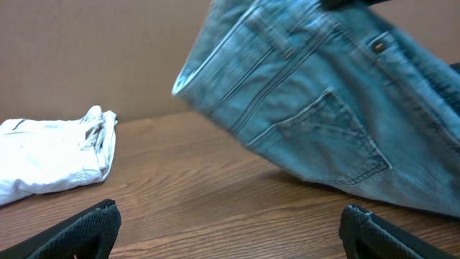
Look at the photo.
sideways alignment to the shorts at (x=315, y=108) = 3 inches to the right.
the shorts at (x=315, y=108) offset from the gripper tips along pointing direction = 6 inches.
